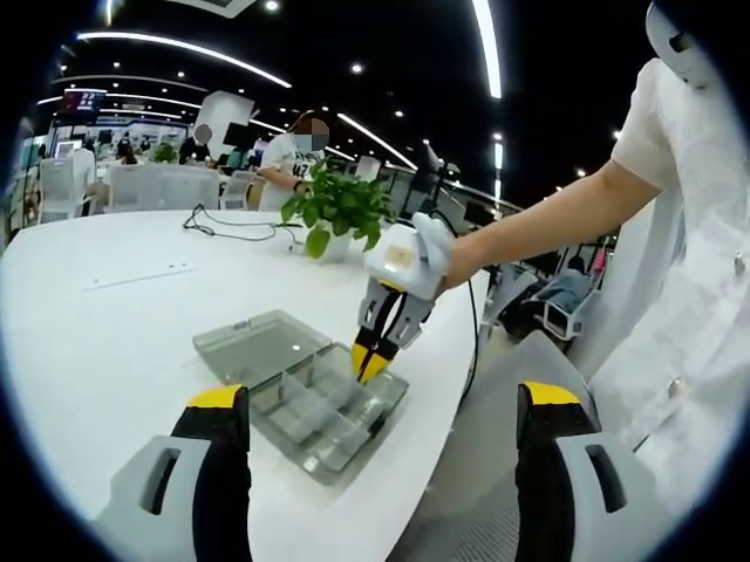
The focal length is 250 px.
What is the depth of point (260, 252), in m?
0.662
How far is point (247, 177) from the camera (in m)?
2.498
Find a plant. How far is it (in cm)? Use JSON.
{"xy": [353, 204], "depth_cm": 68.1}
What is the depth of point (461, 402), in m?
0.366
